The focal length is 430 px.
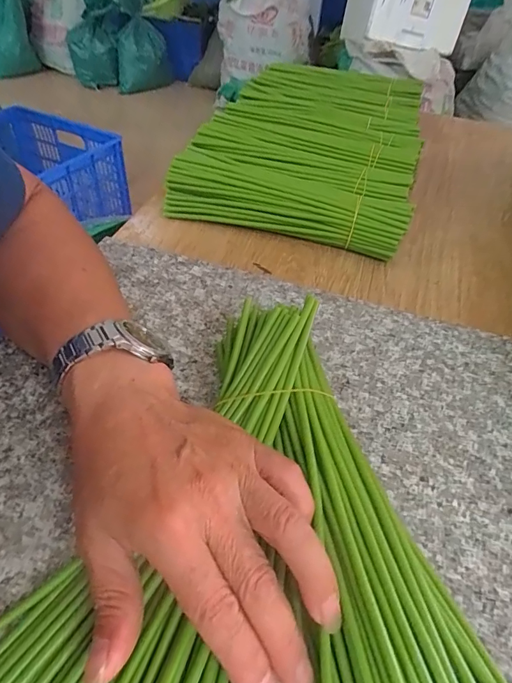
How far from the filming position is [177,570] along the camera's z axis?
181 millimetres

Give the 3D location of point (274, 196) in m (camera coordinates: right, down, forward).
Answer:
(0.019, -0.153, 0.452)

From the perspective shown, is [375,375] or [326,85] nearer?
[375,375]

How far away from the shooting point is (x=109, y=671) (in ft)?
0.578

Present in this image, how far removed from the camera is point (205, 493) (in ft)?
0.647

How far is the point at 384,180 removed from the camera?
1.599 ft

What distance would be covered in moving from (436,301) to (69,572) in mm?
378

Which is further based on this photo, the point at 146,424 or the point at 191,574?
the point at 146,424

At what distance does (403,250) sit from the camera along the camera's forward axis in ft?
1.572

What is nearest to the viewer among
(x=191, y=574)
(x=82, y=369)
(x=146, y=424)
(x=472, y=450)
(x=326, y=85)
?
(x=191, y=574)

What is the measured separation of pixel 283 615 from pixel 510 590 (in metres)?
0.137

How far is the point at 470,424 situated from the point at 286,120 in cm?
46.9

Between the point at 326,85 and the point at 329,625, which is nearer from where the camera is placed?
the point at 329,625

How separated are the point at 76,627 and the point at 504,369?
34.5 cm

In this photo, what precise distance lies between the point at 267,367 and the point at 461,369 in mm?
175

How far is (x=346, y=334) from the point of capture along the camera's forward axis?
0.370 m

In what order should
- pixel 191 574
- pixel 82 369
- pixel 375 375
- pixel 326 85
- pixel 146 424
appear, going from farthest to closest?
pixel 326 85 > pixel 375 375 > pixel 82 369 > pixel 146 424 > pixel 191 574

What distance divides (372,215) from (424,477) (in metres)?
0.264

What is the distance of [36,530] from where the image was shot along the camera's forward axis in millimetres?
244

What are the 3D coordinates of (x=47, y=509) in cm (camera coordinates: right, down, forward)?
(-12.3, 9.9, 25.3)

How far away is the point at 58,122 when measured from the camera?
1.471 metres

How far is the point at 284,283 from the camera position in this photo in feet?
1.362

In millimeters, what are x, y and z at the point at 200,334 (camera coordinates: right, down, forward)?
(-47, -6, 360)
